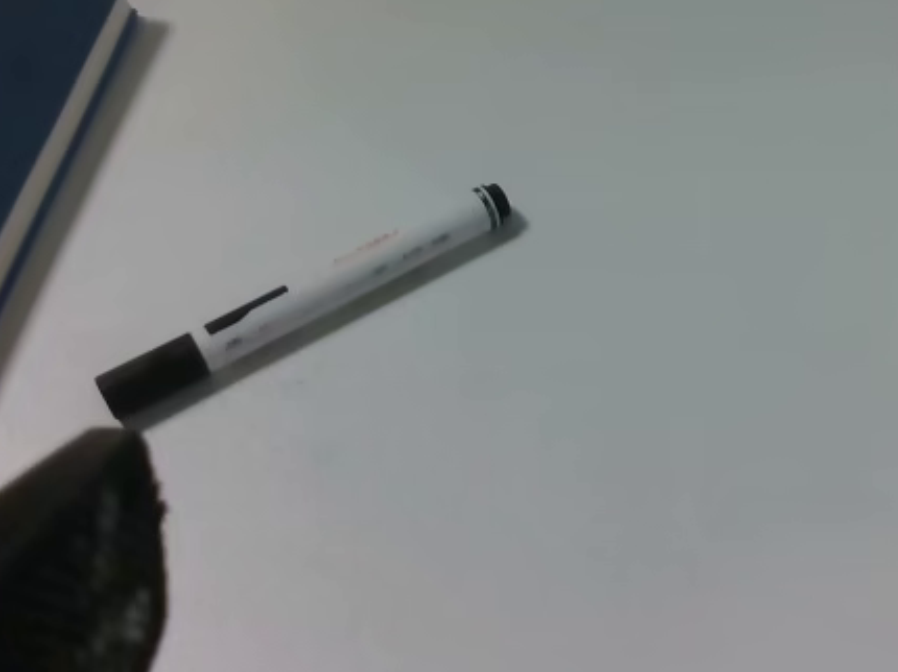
(1) Nudging the navy notebook at (26,38) sideways with fingers on its left side in the camera's view: away from the gripper or toward the gripper?
Solution: toward the gripper
(2) Cropping in from just one edge, from which edge, top or bottom, would the white pen at (188,360) survive longer than the navy notebook at (26,38)?
Solution: top
(3) If the photo is rotated 90 degrees clockwise, which ends up farther right: the white pen at (188,360) or the navy notebook at (26,38)?
Solution: the navy notebook
(4) Which way should I push the navy notebook at (26,38) to get it farther from the white pen at (188,360): left or right, from the camera's view?
Solution: left
